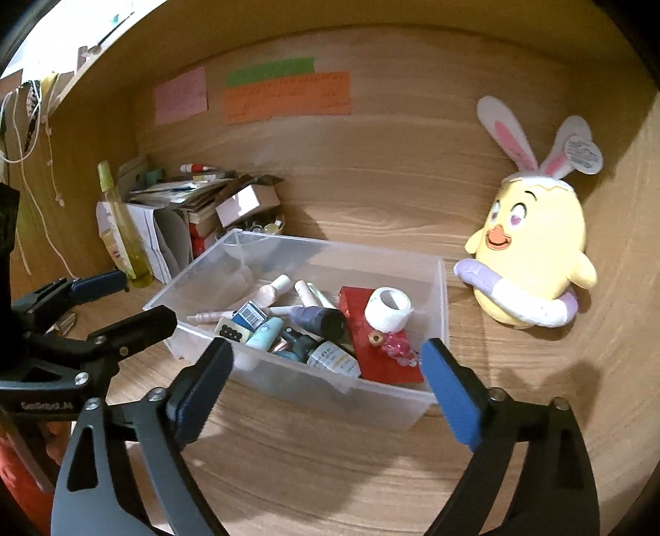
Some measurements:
Q: distance from camera to the red packet at (384,363)? No need to be exact.
A: The depth is 190 millimeters.
Q: What's the distance from my viewpoint to the point at (522,290)? No need to be exact.
A: 186 millimeters.
Q: For this image, determine the depth of the yellow spray bottle at (120,223). No need to be exact.
A: Somewhere near 290 millimeters.
Q: Straight-line distance, the yellow spray bottle at (120,223) to the red packet at (384,363)? No need to be exact.
A: I get 400 millimeters.
Q: Now determine: the point at (463,198) or the point at (366,431), which is farther from the camera?
A: The point at (463,198), it's more distant.
Q: Which one is farther, camera-wise: the point at (254,430) or the point at (276,330)?
A: The point at (276,330).
Q: What's the range from the camera to the point at (468,384)? No need to be exact.
A: It's roughly 68 millimeters from the lens.
